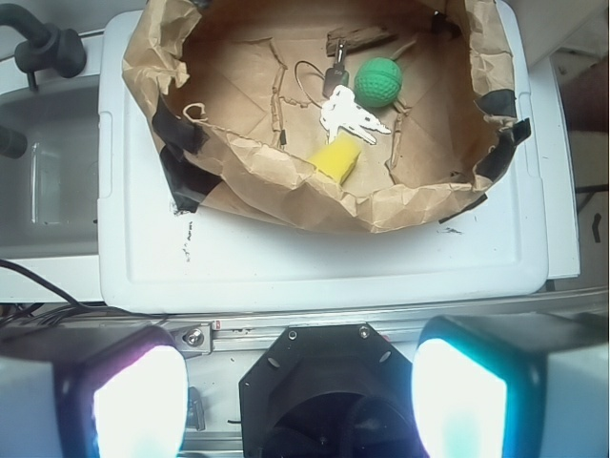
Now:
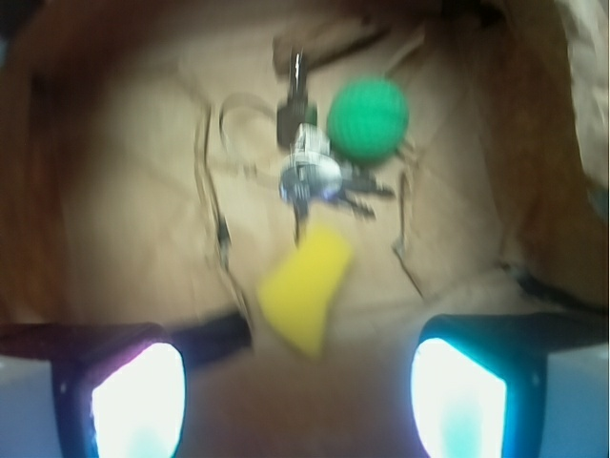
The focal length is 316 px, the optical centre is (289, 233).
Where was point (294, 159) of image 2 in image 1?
[331, 101]
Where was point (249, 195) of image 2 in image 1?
[301, 119]
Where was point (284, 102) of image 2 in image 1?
[330, 69]
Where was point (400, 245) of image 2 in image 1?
[389, 161]
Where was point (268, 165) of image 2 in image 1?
[315, 103]
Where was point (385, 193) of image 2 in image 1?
[384, 129]
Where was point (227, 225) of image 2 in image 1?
[286, 133]
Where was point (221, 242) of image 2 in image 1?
[281, 143]
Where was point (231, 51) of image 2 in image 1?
[303, 36]
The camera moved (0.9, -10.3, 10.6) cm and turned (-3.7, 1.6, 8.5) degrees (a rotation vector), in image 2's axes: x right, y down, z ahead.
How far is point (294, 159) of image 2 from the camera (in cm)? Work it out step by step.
Same point in image 1: (331, 101)
Lens distortion: small
Without the rotation = (331, 101) rotated by (3.7, -1.6, -8.5) degrees = (301, 72)
Disparity in y = 72 − 159 = -87 px
Pixels from centre = 72 − 233 = -161 px
Depth = (focal length × move down − pixels from centre × move ahead) ÷ disparity = (316 × (-10.3) − (-161) × 10.6) ÷ (-87) = (-3254.8 − (-1706.6)) ÷ (-87) = -1548.2 ÷ (-87) = 17.8 cm
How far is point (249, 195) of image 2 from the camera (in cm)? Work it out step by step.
Same point in image 1: (301, 119)
Lens distortion: small
Without the rotation = (301, 119) rotated by (3.7, -1.6, -8.5) degrees = (273, 96)
Disparity in y = 96 − 195 = -99 px
Pixels from centre = 96 − 233 = -137 px
Depth = (focal length × move down − pixels from centre × move ahead) ÷ disparity = (316 × (-10.3) − (-137) × 10.6) ÷ (-99) = (-3254.8 − (-1452.2)) ÷ (-99) = -1802.6 ÷ (-99) = 18.2 cm
